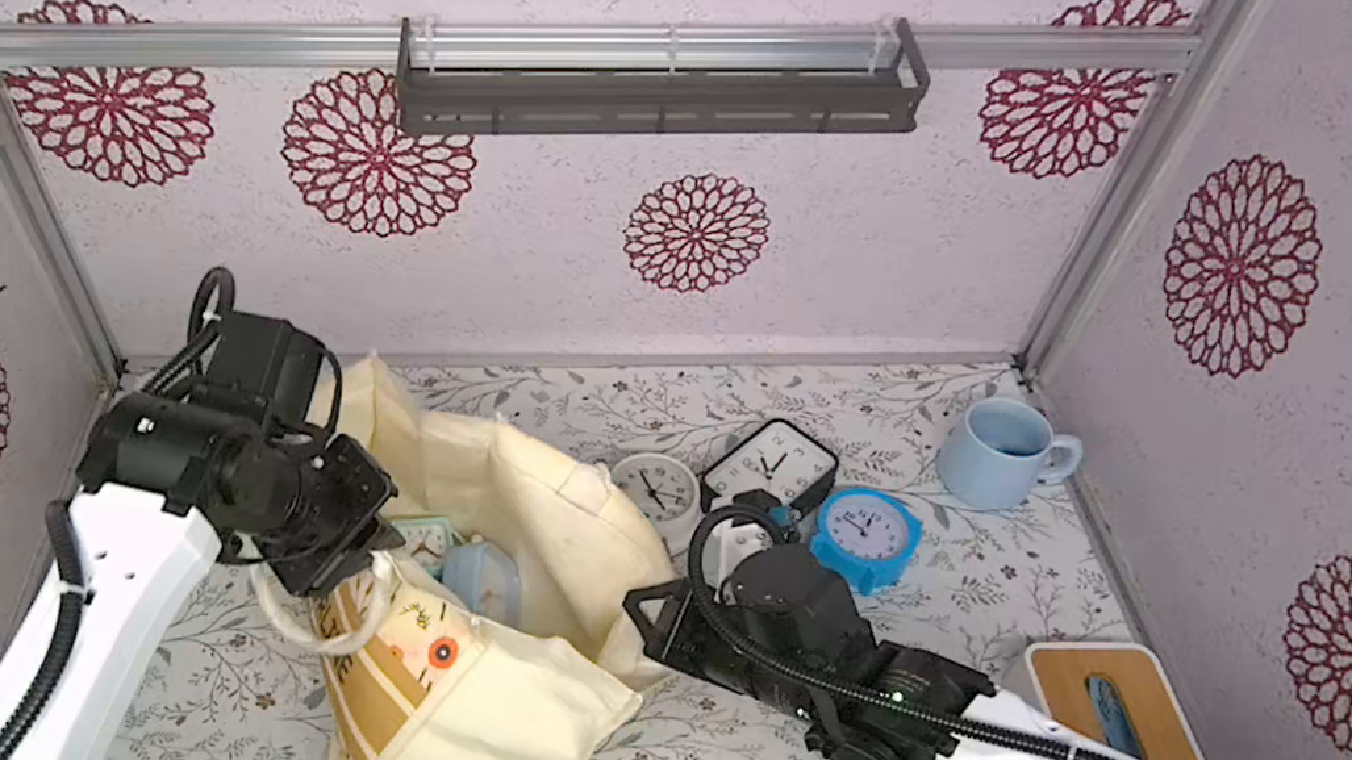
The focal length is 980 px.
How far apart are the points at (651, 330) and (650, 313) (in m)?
0.03
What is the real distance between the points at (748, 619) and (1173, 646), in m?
0.69
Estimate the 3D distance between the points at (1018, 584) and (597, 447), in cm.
47.5
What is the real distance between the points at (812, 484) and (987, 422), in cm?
20.5
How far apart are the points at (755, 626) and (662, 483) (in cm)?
45.4
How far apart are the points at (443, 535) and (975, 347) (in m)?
0.77
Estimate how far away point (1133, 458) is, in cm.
109.1
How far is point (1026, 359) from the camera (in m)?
1.26
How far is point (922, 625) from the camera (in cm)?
100.2
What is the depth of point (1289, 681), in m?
0.88
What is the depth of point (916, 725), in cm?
56.0
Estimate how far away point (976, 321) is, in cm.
124.6
